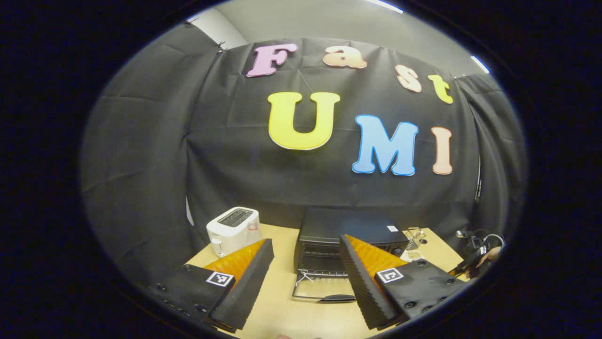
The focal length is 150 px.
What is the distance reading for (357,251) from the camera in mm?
106

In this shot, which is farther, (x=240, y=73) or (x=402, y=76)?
(x=240, y=73)

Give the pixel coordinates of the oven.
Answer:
[350, 235]

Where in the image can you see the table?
(282, 310)

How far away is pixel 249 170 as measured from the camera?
0.722 metres

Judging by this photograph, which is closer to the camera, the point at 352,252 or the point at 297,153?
the point at 352,252

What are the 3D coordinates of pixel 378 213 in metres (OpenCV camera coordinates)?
(0.323, 0.195, 0.548)

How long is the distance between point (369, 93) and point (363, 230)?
71.9cm

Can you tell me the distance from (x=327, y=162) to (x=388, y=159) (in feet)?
1.009

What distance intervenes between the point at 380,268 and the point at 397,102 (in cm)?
85.4

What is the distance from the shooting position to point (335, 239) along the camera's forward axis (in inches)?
14.88

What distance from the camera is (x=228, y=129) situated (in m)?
0.699

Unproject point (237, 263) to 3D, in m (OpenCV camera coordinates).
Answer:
(-0.049, 0.080, 0.089)

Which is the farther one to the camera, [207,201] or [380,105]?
[207,201]

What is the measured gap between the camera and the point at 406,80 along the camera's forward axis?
21.66 inches

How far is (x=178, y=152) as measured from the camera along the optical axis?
23.87 inches

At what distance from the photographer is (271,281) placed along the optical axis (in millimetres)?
361

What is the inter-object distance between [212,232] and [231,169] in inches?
16.11

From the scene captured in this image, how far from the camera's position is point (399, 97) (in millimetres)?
585

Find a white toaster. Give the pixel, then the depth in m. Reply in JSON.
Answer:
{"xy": [233, 230], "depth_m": 0.428}
